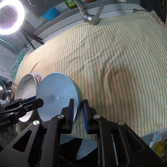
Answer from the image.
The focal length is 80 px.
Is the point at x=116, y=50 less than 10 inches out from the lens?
Yep

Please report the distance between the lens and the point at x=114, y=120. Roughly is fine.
Roughly 6 inches

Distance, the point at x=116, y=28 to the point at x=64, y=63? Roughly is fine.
Roughly 9 inches

